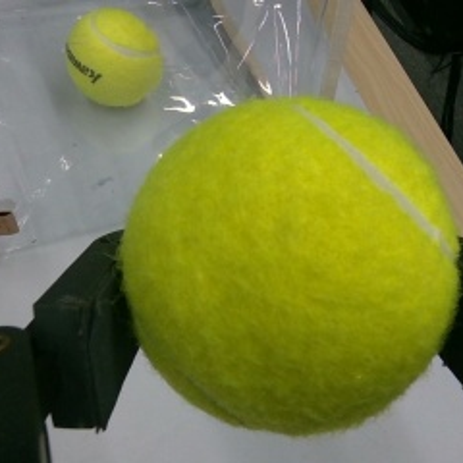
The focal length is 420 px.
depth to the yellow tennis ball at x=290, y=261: 6.2 cm
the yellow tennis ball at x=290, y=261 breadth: 5.9 cm
